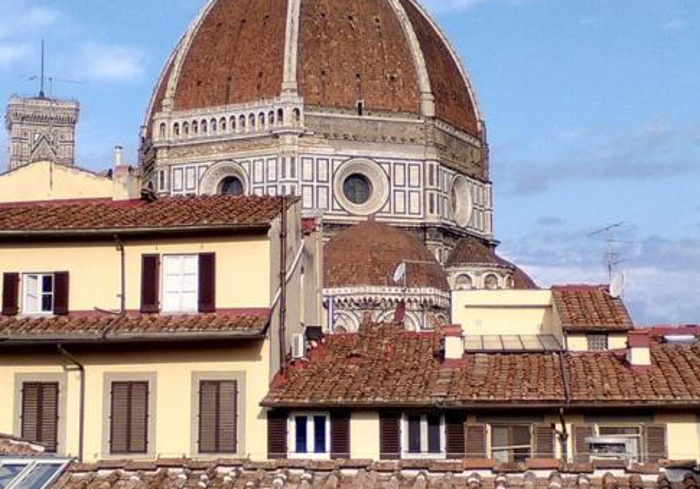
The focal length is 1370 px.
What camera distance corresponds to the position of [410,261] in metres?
80.1

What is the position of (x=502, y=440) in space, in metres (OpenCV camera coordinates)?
(2.97, 3.82, 26.88)

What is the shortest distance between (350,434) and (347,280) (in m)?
51.5

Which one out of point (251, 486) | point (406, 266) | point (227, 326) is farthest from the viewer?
point (406, 266)

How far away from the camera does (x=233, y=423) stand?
26.8m

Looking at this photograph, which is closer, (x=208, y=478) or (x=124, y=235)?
(x=208, y=478)

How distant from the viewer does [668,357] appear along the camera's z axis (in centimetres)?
2903

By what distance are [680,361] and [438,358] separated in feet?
16.5

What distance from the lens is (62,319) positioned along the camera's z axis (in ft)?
90.7

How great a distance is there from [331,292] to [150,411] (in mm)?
50353

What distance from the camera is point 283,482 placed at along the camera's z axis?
1496 centimetres

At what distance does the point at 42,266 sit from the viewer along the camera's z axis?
28.4 m

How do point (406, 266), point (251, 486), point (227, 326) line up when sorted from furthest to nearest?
point (406, 266), point (227, 326), point (251, 486)

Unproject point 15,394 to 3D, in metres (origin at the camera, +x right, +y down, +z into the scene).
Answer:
(-6.74, 3.03, 27.28)

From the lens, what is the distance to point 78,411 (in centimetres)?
2701

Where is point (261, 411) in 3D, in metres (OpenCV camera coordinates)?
(-1.74, 3.31, 27.05)

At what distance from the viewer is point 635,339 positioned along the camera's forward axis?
28.4 m

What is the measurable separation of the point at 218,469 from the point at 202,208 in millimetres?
14221

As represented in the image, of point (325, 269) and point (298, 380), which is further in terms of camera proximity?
point (325, 269)

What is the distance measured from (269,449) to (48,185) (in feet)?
54.5

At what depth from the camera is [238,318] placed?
2682cm

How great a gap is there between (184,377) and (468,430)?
5.66 metres

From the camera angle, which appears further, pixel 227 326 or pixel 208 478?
pixel 227 326
